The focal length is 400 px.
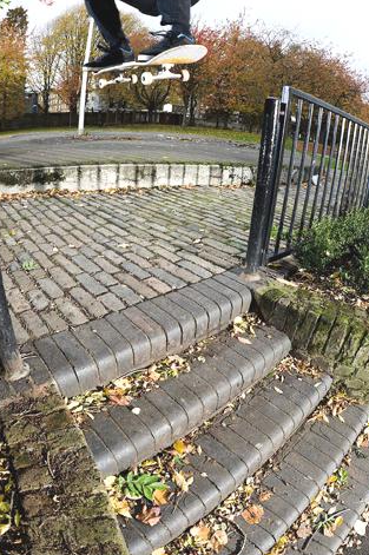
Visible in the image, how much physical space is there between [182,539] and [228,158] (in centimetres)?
1016

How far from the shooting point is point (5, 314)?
2213 mm

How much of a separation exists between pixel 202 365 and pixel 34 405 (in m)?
1.12

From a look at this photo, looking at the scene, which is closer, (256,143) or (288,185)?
(288,185)

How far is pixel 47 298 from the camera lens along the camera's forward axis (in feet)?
10.3

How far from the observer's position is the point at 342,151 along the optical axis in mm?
4173

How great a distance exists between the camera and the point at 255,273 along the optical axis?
11.8 feet

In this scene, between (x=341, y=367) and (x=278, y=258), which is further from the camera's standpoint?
(x=278, y=258)

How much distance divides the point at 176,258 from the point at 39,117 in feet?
114

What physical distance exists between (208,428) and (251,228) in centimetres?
171

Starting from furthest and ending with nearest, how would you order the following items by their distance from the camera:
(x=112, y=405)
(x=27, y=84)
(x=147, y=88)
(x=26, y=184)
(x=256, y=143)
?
1. (x=27, y=84)
2. (x=147, y=88)
3. (x=256, y=143)
4. (x=26, y=184)
5. (x=112, y=405)

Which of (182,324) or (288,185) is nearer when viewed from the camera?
(182,324)

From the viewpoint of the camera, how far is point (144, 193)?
22.8 feet

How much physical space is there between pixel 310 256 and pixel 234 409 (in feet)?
5.46

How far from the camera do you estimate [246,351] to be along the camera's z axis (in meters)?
3.00

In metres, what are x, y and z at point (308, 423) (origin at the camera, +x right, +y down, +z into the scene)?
(0.94, 1.11, 3.05)

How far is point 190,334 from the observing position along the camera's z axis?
2909 mm

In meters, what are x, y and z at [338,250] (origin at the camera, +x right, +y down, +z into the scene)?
(1.46, -0.26, 3.73)

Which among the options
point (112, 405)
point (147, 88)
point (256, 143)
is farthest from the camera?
point (147, 88)

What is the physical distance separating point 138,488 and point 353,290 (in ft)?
7.59

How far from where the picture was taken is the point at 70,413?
2139mm

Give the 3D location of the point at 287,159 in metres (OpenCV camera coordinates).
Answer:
(2.94, -3.38, 11.36)

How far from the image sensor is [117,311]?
2.97 metres
